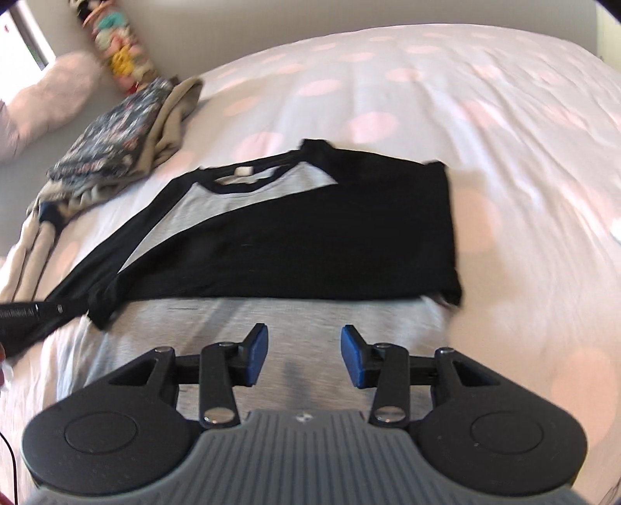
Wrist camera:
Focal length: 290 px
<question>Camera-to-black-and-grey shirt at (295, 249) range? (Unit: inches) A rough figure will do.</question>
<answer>The distance between the lens and the black-and-grey shirt at (295, 249) is 9 in.</answer>
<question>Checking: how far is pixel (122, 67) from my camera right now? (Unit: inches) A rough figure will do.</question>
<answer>The estimated depth of pixel (122, 67) from the camera is 51 in.</answer>
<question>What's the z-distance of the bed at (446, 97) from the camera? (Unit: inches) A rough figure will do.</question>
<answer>The image puts the bed at (446, 97) at a depth of 13 in.</answer>
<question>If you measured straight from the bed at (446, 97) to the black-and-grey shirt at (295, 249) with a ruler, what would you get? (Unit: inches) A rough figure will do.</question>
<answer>The estimated distance from the black-and-grey shirt at (295, 249) to the bed at (446, 97) is 12 in.</answer>
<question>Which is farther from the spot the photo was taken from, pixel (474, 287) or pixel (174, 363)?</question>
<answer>Seen from the camera, of pixel (474, 287) and pixel (174, 363) the further one is pixel (474, 287).</answer>
